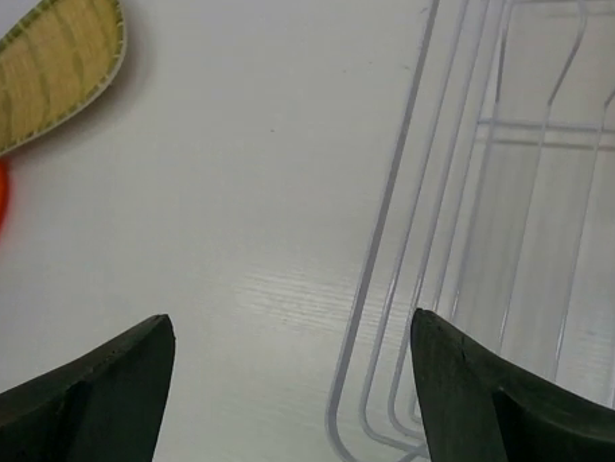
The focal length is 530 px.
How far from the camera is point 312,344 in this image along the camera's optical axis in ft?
1.205

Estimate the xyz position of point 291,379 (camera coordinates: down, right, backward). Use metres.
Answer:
(0.103, -0.011, -0.366)

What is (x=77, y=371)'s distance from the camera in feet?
0.328

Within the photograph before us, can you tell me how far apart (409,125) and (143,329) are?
30.3 cm

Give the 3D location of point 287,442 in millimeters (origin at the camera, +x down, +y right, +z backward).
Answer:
(143, -14, -353)

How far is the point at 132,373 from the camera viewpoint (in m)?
0.113

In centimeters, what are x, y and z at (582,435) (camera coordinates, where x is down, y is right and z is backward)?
(2.5, 3.3, -6.2)

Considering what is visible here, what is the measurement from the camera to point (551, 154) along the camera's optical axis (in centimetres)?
34.2

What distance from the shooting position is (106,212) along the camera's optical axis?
19.19 inches

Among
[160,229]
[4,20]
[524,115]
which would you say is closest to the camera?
[524,115]

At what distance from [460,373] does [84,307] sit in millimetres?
431

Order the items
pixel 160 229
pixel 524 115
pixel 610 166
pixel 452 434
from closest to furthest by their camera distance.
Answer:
pixel 452 434
pixel 610 166
pixel 524 115
pixel 160 229

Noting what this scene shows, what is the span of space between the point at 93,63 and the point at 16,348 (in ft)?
0.945

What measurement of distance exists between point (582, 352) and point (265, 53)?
339 millimetres

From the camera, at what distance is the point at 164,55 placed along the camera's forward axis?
520 millimetres

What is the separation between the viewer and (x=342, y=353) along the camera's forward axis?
1.071ft

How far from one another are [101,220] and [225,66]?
179 millimetres

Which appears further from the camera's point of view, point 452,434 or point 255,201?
point 255,201

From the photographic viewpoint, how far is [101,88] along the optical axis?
49.4 centimetres

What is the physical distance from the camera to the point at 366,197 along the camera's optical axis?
38.6cm

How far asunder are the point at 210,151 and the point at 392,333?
0.223 metres

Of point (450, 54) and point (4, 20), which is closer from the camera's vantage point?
point (450, 54)
